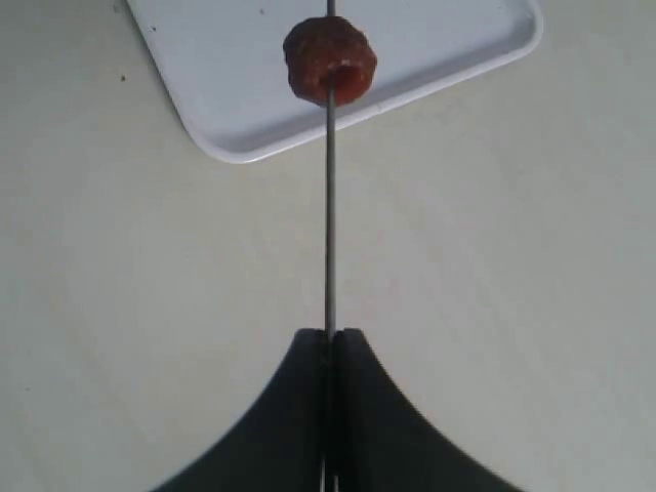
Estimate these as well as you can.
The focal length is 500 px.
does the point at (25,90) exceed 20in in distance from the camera No
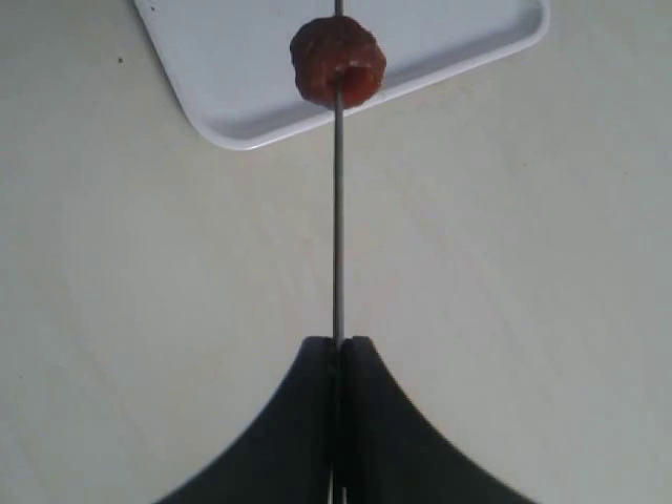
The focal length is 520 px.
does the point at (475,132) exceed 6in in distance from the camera Yes
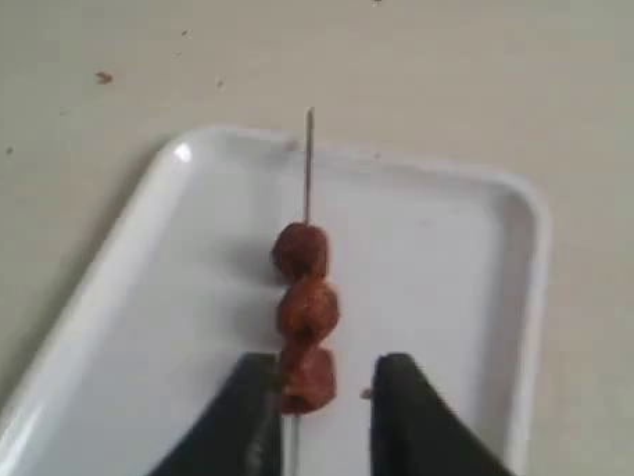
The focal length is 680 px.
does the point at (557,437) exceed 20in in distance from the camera No
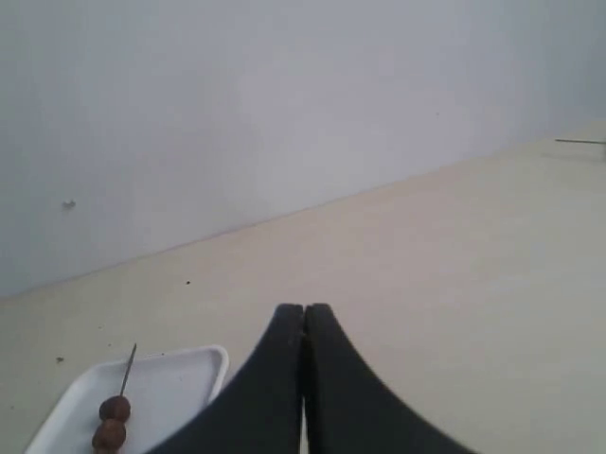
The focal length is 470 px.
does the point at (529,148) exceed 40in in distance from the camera No
